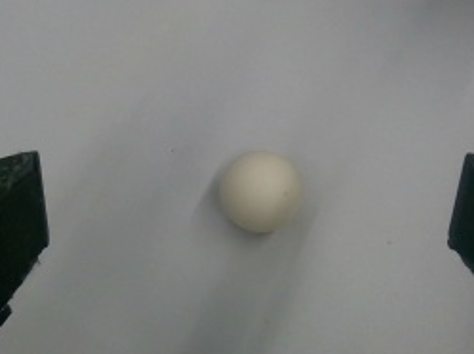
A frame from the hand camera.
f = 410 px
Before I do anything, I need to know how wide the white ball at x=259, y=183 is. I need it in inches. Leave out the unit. 1.5
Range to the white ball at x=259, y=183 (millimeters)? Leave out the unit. 187
